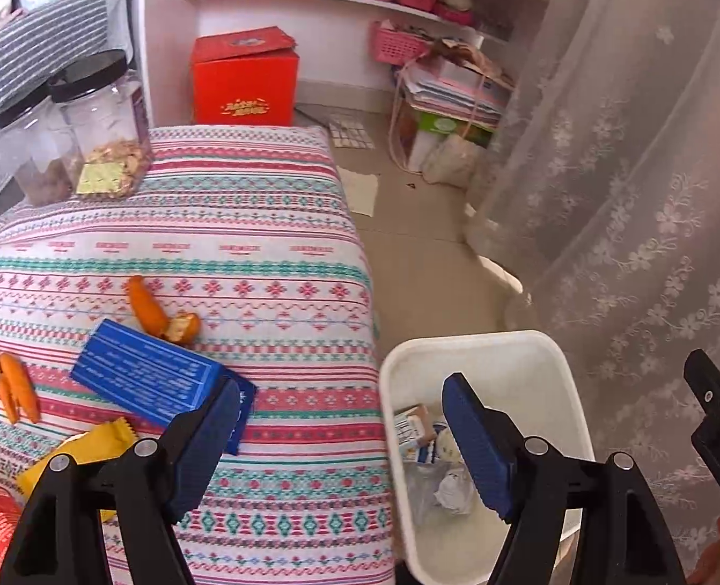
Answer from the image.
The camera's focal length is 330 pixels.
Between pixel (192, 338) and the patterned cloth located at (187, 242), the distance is 11.2 centimeters.
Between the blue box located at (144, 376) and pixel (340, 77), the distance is 115.6 centimeters.
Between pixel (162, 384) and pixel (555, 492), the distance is 21.2 centimeters.
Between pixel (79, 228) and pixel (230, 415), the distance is 33.5 centimeters.
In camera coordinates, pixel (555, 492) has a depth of 5.4 centimeters.
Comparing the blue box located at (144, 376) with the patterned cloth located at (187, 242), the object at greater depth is the patterned cloth.
